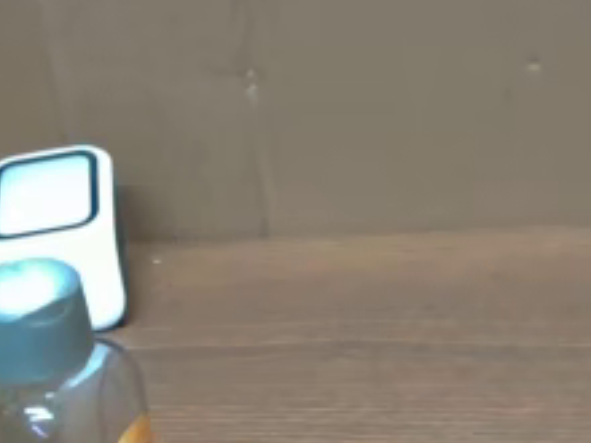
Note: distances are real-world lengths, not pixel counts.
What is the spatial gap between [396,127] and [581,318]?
0.192 metres

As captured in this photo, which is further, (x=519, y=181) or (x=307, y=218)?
(x=307, y=218)

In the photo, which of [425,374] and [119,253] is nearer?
[425,374]

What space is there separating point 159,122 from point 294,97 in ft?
0.340

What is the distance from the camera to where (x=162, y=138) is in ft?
2.135

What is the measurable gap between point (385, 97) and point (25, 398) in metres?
0.417

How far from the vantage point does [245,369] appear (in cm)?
48.9

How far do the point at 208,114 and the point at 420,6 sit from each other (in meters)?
0.168

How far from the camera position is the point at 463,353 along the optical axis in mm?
476

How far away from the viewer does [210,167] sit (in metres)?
0.652

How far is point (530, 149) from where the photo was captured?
1.960 feet

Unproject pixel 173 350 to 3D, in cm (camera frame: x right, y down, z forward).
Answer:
(-7.3, 7.7, 51.8)

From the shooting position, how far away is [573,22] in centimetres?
56.1

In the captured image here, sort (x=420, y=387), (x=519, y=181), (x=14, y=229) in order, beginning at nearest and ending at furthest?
(x=420, y=387), (x=14, y=229), (x=519, y=181)

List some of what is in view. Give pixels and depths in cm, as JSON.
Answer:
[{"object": "scanner", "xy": [55, 218], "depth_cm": 55.6}, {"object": "cardboard wall", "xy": [570, 4], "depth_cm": 55.7}]

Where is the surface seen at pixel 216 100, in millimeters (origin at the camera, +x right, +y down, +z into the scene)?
(-57, -86, 631)

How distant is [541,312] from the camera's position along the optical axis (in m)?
0.506

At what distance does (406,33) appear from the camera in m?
0.585
